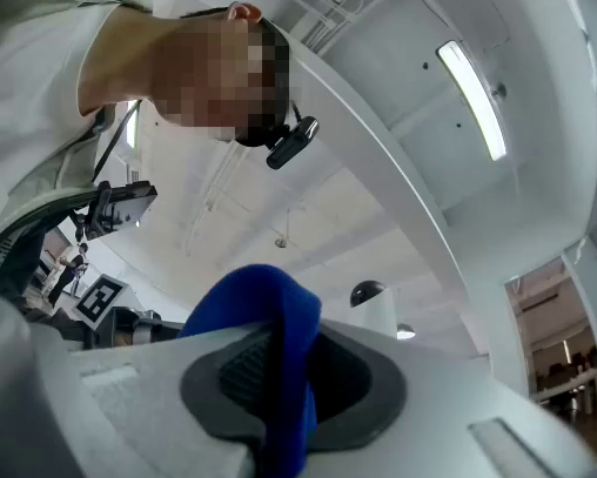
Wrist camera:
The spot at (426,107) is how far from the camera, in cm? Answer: 157.7
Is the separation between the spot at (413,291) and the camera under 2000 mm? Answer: no
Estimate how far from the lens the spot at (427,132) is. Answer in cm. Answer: 184.6
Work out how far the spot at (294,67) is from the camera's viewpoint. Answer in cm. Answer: 61.0
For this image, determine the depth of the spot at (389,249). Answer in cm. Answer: 313.5
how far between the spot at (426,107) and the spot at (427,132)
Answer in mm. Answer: 362
